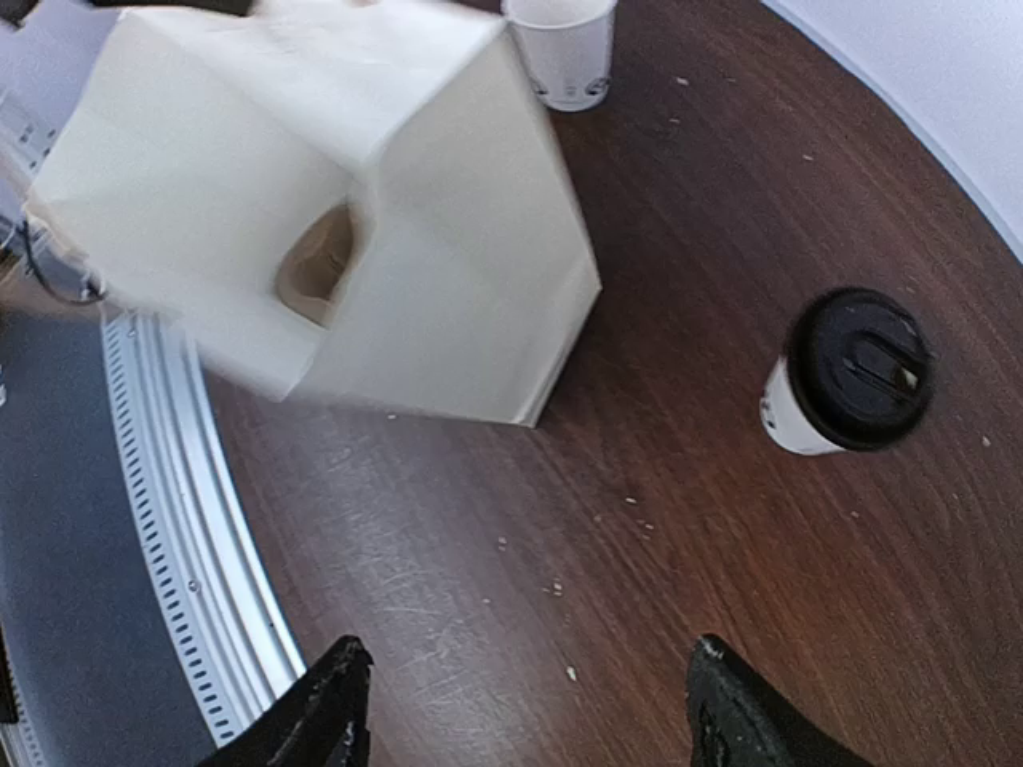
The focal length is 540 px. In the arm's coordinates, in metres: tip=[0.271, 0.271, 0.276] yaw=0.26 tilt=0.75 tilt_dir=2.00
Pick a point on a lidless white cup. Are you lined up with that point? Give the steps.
Lidless white cup: at (566, 35)
Going straight down, the gripper lands at: (589, 587)
Error right in the image: about 0.013 m (measured parallel to the ground, though from here the point appears left of the landing spot)
Error up in the image: about 0.385 m
Image right, in the arm's axes = (cos(yaw), sin(yaw)) = (cos(0.26), sin(0.26)) = (0.966, 0.257)
Image up, in the arm's axes = (-sin(yaw), cos(yaw)) = (-0.257, 0.966)
Move = error right * image right + error up * image up = 0.013 * (0.966, 0.257) + 0.385 * (-0.257, 0.966) = (-0.086, 0.375) m
Target = tip + move = (0.271, 0.271) + (-0.086, 0.375) = (0.185, 0.646) m
Distance to move = sqrt((-0.086)^2 + 0.375^2) = 0.385 m
Lined up (within 0.02 m)? 0.385 >= 0.02, so no
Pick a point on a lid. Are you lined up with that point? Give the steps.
Lid: at (860, 366)
Going straight down, the gripper lands at: (589, 587)
Error right in the image: about 0.148 m
Error up in the image: about 0.100 m
Image right, in the arm's axes = (cos(yaw), sin(yaw)) = (cos(0.26), sin(0.26)) = (0.966, 0.257)
Image up, in the arm's axes = (-sin(yaw), cos(yaw)) = (-0.257, 0.966)
Move = error right * image right + error up * image up = 0.148 * (0.966, 0.257) + 0.100 * (-0.257, 0.966) = (0.117, 0.135) m
Target = tip + move = (0.271, 0.271) + (0.117, 0.135) = (0.388, 0.406) m
Distance to move = sqrt(0.117^2 + 0.135^2) = 0.179 m
Lined up (within 0.02 m)? 0.179 >= 0.02, so no
